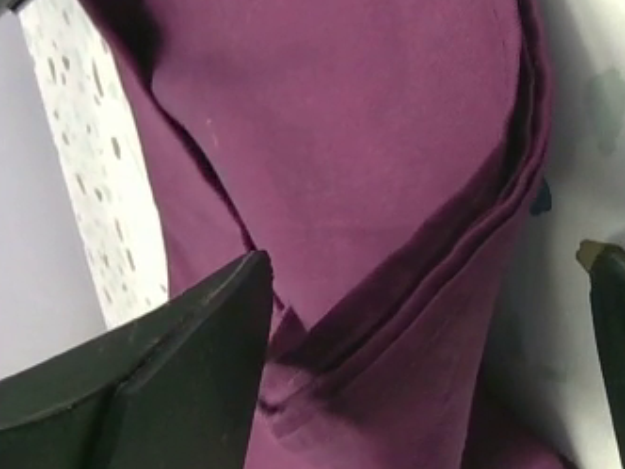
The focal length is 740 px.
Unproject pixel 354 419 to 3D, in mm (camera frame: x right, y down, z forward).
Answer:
(9, 37, 155)

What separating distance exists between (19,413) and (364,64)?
0.437 ft

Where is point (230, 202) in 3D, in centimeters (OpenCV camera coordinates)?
(-3.0, -1.2, 28.8)

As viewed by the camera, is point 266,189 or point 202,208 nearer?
point 266,189

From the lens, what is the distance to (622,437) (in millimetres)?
124

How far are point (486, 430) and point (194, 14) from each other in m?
0.174

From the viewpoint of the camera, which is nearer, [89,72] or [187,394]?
[187,394]

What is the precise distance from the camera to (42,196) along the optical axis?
762 mm

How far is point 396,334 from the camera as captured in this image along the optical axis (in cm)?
15.1

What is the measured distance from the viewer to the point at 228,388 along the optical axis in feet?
0.405

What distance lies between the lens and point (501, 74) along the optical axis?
145 mm

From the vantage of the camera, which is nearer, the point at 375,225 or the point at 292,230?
the point at 375,225

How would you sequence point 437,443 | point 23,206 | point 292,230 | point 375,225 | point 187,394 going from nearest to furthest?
point 187,394
point 437,443
point 375,225
point 292,230
point 23,206

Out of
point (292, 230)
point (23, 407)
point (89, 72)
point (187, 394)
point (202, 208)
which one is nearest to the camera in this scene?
point (23, 407)

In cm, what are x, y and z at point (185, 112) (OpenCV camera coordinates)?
(-4.8, -4.8, 29.5)

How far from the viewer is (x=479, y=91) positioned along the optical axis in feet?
0.500

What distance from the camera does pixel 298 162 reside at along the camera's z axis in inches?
9.01

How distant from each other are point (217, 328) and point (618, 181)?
0.078 m

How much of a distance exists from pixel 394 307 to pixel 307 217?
0.261ft

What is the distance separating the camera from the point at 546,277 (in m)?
0.164

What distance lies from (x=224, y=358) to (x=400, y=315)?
4.3 centimetres

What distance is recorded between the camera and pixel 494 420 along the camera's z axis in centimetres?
18.9

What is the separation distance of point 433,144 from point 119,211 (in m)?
0.411
